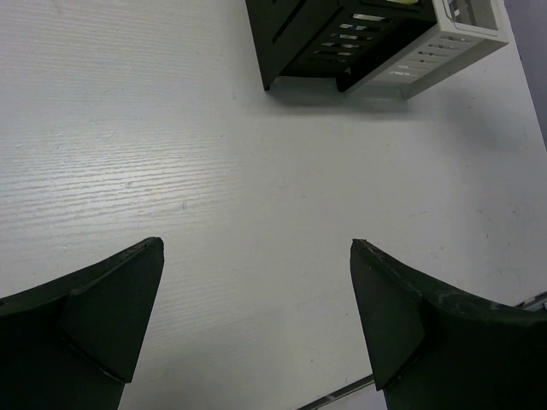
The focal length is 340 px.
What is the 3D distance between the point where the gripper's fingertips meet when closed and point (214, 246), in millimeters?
157

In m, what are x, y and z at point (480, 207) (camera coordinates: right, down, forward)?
(0.306, 0.000, 0.476)

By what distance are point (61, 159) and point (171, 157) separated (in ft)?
0.276

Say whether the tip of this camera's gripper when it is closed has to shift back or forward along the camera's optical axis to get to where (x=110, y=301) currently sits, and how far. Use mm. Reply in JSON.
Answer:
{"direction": "back", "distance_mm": 48}

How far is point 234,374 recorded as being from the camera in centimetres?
28.9

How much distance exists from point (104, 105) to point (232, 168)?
0.122 metres

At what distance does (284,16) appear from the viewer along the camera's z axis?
0.957 feet

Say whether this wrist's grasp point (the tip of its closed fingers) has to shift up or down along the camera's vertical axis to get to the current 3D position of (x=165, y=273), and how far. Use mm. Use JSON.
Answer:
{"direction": "down", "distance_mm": 38}

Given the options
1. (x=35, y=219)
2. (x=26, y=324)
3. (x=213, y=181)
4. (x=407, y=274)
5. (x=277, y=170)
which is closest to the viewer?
(x=26, y=324)

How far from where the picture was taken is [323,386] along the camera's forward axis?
32.4cm

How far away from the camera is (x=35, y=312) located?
70 mm

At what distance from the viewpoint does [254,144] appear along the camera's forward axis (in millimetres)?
334

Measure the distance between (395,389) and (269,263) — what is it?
8.93 inches

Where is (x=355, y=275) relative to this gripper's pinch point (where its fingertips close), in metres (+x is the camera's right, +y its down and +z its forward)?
(0.042, 0.011, -0.010)

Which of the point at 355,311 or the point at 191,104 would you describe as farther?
the point at 355,311

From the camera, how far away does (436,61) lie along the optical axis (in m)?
0.359

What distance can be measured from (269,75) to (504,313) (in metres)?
0.307

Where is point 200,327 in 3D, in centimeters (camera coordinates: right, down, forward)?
(-5.6, 10.1, 28.3)

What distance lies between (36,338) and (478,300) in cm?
10.0

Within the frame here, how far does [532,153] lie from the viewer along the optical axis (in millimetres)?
563

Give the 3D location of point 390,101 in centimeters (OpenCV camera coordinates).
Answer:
(15.9, -13.8, 43.0)

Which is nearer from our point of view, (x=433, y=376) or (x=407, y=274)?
(x=433, y=376)

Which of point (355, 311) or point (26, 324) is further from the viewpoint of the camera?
point (355, 311)

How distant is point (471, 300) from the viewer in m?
0.080

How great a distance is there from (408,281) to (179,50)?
0.305 meters

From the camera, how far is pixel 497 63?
1.841 feet

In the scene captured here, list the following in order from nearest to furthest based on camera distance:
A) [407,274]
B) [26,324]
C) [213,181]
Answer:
[26,324] → [407,274] → [213,181]
